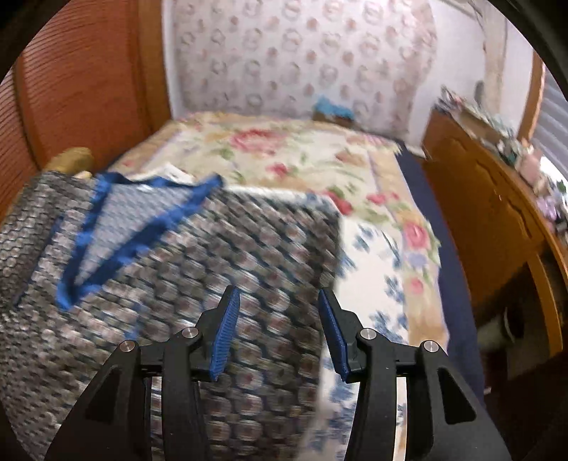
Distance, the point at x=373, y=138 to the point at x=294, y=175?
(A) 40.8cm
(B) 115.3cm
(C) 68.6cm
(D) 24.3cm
(C)
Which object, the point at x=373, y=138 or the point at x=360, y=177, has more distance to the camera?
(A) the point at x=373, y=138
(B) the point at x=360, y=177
(A)
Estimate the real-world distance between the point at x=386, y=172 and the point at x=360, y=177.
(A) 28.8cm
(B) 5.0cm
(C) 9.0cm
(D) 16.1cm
(D)
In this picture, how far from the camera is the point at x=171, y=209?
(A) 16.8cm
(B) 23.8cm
(B)
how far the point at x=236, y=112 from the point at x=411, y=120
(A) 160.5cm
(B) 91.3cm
(A)
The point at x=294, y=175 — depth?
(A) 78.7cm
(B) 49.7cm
(A)
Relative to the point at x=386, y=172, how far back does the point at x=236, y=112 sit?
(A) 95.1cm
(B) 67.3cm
(A)
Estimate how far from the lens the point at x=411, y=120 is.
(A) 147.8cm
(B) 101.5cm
(A)
